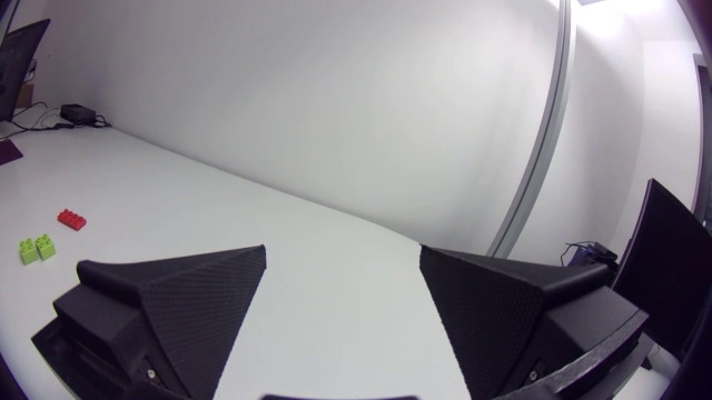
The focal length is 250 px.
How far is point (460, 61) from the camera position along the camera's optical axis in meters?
0.686

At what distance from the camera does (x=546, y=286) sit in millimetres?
41

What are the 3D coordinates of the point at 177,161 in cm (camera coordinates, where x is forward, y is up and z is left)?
(69.2, 8.3, 55.2)

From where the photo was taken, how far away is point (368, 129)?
2.479ft

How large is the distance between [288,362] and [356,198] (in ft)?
2.009

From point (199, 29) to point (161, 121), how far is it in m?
0.362

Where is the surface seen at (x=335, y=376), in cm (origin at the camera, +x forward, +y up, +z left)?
(24.3, -22.7, 1.4)

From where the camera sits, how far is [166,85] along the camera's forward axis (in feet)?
2.274

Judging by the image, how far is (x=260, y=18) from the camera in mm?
643

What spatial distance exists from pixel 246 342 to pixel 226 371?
0.052 meters

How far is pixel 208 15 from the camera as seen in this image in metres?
0.624

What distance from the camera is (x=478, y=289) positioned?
0.066 metres

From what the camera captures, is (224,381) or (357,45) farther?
(357,45)

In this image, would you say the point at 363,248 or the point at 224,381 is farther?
the point at 363,248

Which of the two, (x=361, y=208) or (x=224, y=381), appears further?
(x=361, y=208)

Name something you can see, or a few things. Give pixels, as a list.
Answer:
- red brick (73, 218)

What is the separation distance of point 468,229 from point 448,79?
540 millimetres

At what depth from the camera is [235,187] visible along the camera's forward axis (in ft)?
2.241
